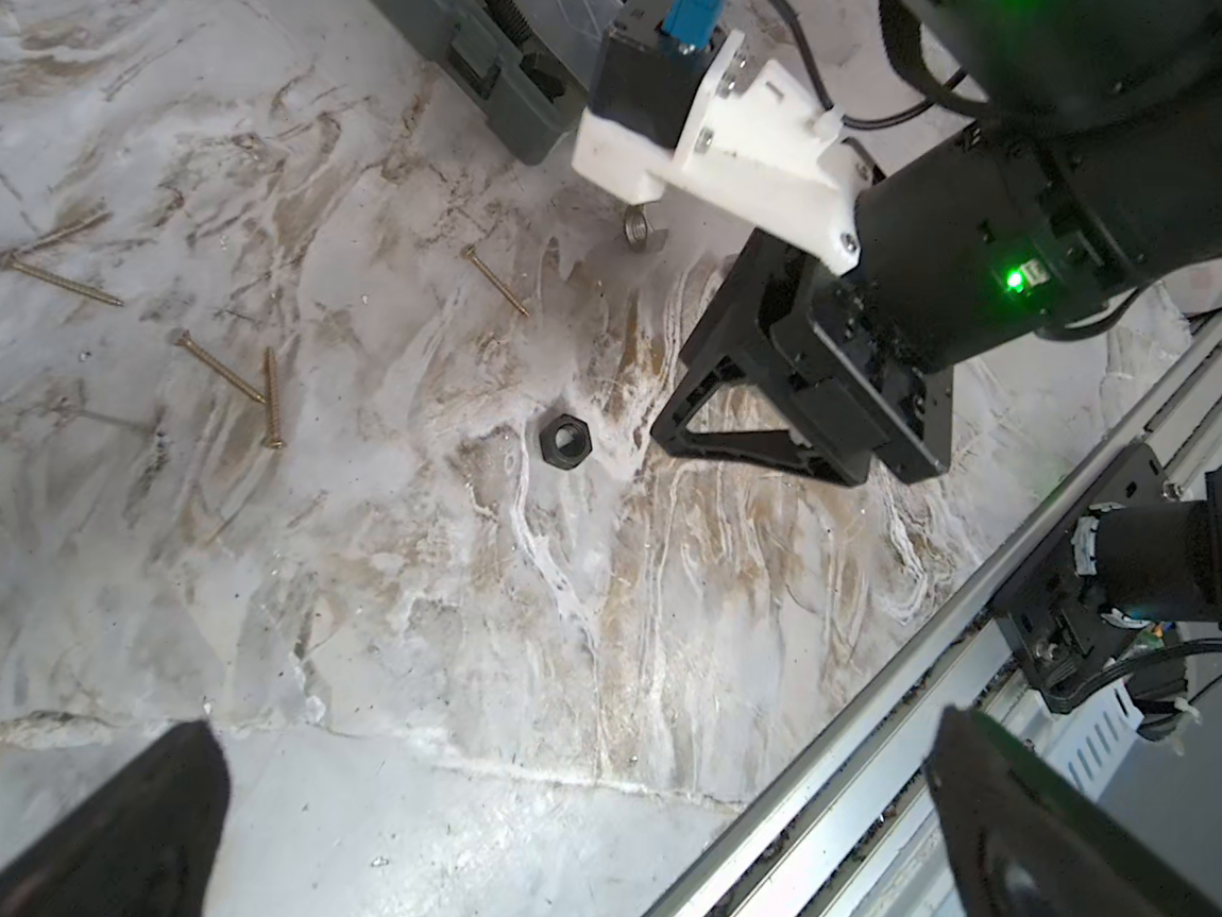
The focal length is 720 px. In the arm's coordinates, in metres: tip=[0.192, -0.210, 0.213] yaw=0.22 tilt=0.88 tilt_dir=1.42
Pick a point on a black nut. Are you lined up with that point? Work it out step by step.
Black nut: at (565, 436)
Going straight down, the gripper lands at: (356, 675)
Offset right in the picture ~ 0.083 m
Offset up in the picture ~ 0.093 m
Picture right, in the arm's axes = (cos(yaw), sin(yaw)) = (cos(0.22), sin(0.22)) = (0.976, 0.218)
Picture up, in the arm's axes = (-sin(yaw), cos(yaw)) = (-0.218, 0.976)
Move = offset right * picture right + offset up * picture up = 0.083 * (0.976, 0.218) + 0.093 * (-0.218, 0.976) = (0.061, 0.109) m
Goal = tip + move = (0.192, -0.210) + (0.061, 0.109) = (0.253, -0.101) m
Distance to move = sqrt(0.061**2 + 0.109**2) = 0.125 m
Lined up (within 0.02 m)? 0.125 >= 0.02, so no
